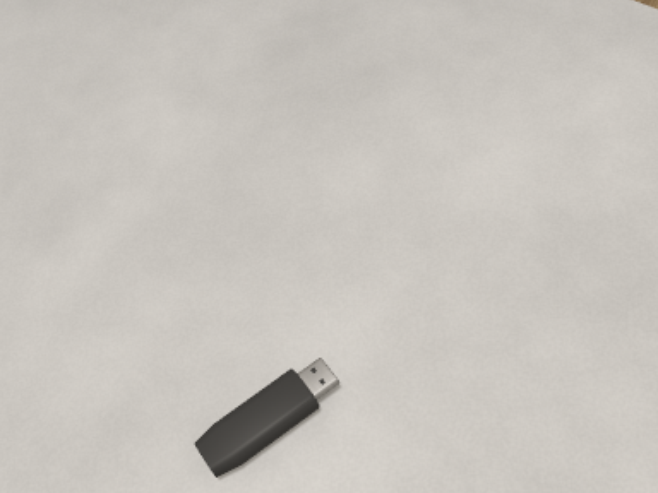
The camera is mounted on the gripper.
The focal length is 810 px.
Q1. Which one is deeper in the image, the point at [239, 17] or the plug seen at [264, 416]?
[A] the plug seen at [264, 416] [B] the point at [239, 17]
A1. [B]

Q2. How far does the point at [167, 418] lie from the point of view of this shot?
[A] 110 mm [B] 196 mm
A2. [B]

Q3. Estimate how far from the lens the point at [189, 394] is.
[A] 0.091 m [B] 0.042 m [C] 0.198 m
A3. [C]

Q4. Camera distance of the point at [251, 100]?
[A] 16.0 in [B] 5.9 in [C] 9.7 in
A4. [C]

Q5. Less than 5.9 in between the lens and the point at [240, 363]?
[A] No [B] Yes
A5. [A]

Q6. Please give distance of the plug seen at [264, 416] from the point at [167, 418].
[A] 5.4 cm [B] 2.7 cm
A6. [B]

